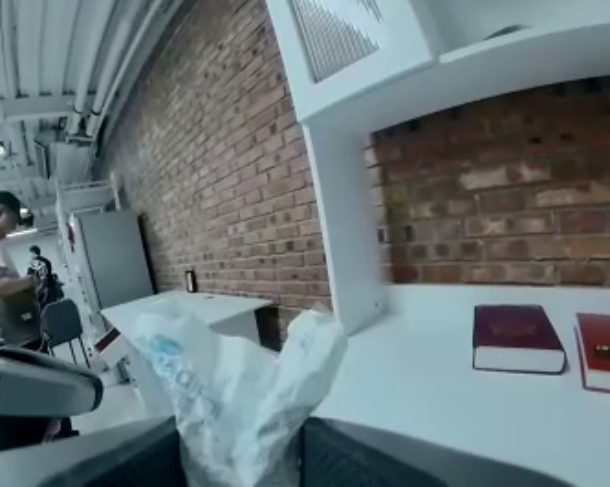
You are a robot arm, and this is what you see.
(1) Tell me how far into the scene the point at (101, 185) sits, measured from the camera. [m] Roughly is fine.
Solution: 2.43 metres
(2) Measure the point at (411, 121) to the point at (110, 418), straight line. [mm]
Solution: 2335 millimetres
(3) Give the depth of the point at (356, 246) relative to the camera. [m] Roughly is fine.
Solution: 0.71 metres
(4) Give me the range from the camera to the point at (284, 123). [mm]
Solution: 1050 millimetres
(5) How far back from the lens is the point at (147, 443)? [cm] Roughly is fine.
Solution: 6 centimetres
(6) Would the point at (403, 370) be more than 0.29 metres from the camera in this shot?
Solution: Yep
